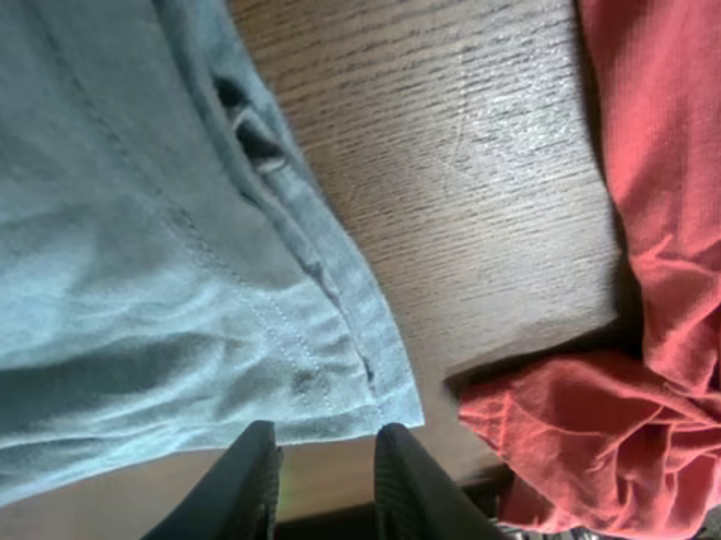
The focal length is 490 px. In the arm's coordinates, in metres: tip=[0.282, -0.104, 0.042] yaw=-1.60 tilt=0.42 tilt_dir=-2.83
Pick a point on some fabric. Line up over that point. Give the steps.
Fabric: pixel (627, 435)
Spot straight below the gripper: (303, 310)
Error right in the image ≈ 0.117 m
Error up in the image ≈ -0.082 m
Image right, in the arm's axes = (cos(yaw), sin(yaw)) = (cos(-1.60), sin(-1.60)) = (-0.029, -1.000)
Image up, in the arm's axes = (-sin(yaw), cos(yaw)) = (1.000, -0.029)
Move = error right × image right + error up × image up = 0.117 × (-0.029, -1.000) + (-0.082) × (1.000, -0.029) = (-0.085, -0.115) m
New position = tip + move = (0.282, -0.104) + (-0.085, -0.115) = (0.197, -0.219) m
Distance to move = √((-0.085)² + (-0.115)²) = 0.143 m
Already lined up (within 0.02 m)? 0.143 ≥ 0.02, so no
